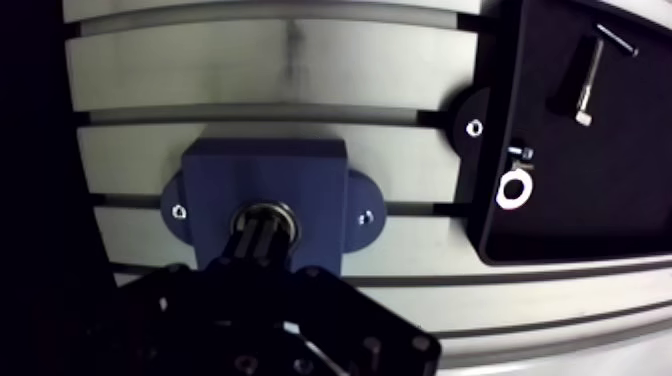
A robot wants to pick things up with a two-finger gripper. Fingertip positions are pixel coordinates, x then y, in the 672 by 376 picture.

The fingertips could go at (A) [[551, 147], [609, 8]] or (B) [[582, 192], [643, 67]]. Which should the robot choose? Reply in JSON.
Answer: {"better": "A", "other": "misses"}

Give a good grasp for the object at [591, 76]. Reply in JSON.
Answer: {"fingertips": [[564, 64], [598, 88]]}

